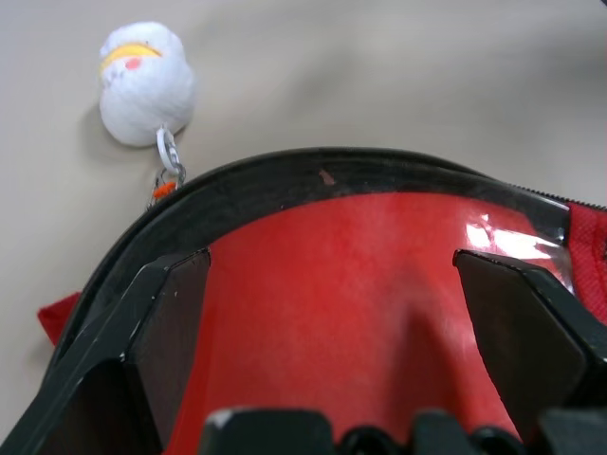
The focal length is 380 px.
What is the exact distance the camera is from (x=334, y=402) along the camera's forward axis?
9.7 cm

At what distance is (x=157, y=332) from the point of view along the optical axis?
0.065 meters

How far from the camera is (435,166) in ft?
0.484

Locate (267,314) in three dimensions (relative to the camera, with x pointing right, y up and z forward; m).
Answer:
(-0.012, -0.025, 0.110)

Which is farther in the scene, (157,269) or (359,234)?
(359,234)

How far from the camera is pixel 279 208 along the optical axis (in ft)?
0.442

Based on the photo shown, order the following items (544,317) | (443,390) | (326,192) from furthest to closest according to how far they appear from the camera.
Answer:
(326,192)
(443,390)
(544,317)

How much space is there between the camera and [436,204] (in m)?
0.134

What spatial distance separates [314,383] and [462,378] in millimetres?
39

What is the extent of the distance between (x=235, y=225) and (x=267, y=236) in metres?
0.014

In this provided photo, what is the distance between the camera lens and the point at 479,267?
0.312ft

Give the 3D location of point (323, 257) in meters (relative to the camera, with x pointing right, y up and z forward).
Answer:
(0.005, -0.010, 0.122)

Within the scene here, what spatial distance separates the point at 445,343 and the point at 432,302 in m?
0.013

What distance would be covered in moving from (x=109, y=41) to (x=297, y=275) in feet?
0.553

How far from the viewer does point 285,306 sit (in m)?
0.112

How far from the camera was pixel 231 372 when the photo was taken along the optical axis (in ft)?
0.325

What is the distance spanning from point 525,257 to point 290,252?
0.078 meters

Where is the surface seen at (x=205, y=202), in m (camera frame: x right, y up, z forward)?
(-0.037, 0.009, 0.135)

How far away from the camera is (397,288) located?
11.6cm

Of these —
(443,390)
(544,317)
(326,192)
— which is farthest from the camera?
(326,192)

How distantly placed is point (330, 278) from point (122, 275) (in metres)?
0.065

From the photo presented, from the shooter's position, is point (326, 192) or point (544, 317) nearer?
point (544, 317)
